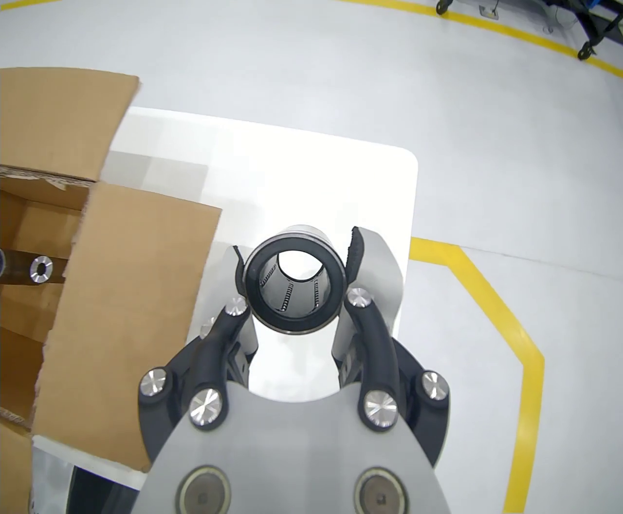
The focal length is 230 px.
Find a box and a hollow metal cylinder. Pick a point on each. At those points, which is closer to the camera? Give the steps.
Box: pixel (85, 338), depth ≈ 18.7 cm
Hollow metal cylinder: pixel (288, 304), depth ≈ 11.6 cm
Compare the depths: 11.6 < 18.7
Closer: hollow metal cylinder
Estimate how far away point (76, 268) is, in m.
0.196
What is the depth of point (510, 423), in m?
0.795
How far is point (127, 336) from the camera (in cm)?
18.8
